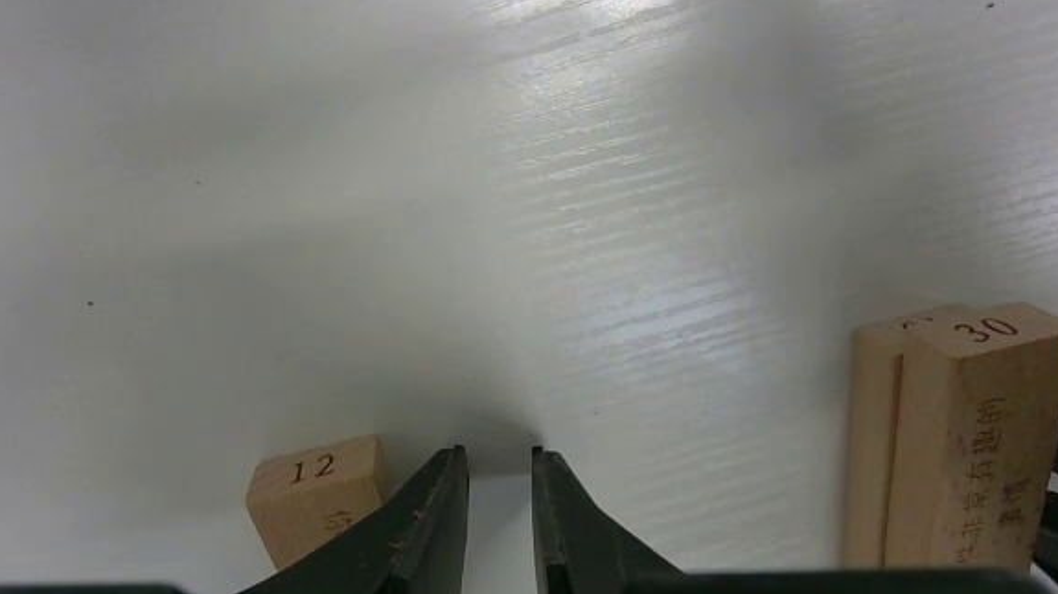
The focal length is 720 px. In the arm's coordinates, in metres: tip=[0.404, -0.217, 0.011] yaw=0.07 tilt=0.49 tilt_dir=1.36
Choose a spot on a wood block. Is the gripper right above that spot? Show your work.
Wood block: at (985, 385)
Where the gripper would land: (494, 462)
Gap right in the image: about 0.087 m
Gap up in the image: about 0.022 m
Image right, in the arm's axes = (cos(yaw), sin(yaw)) = (cos(0.07), sin(0.07)) = (0.998, 0.070)
Image up, in the arm's axes = (-sin(yaw), cos(yaw)) = (-0.070, 0.998)
Move = gap right * image right + gap up * image up = 0.087 * (0.998, 0.070) + 0.022 * (-0.070, 0.998) = (0.085, 0.028) m
Goal = tip + move = (0.404, -0.217) + (0.085, 0.028) = (0.489, -0.189) m
Length of the move = sqrt(0.085^2 + 0.028^2) = 0.089 m
Lined up (within 0.02 m)? 0.089 >= 0.02, so no
